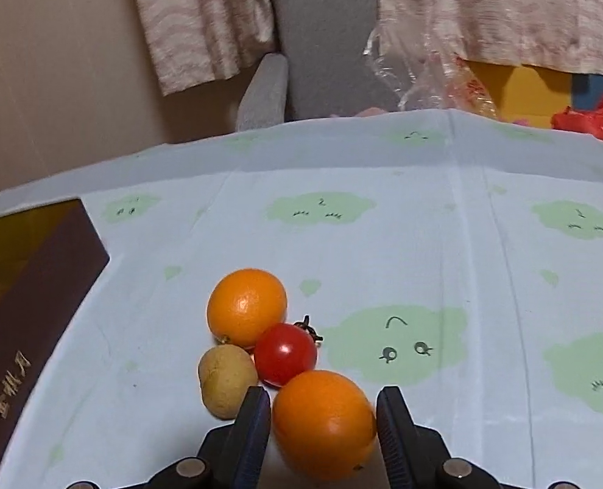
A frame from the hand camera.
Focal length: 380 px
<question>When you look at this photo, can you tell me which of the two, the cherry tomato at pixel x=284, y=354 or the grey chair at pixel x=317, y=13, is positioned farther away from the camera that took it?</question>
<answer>The grey chair</answer>
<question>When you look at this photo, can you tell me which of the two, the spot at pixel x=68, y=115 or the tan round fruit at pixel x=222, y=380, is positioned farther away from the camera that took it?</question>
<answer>The spot at pixel x=68, y=115</answer>
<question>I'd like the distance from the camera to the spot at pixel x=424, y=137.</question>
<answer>31.5 cm</answer>
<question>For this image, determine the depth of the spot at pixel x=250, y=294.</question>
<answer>16.0 cm</answer>
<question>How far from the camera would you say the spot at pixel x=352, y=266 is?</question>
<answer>20.3 cm</answer>
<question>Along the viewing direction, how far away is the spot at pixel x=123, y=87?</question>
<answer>111.2 cm</answer>
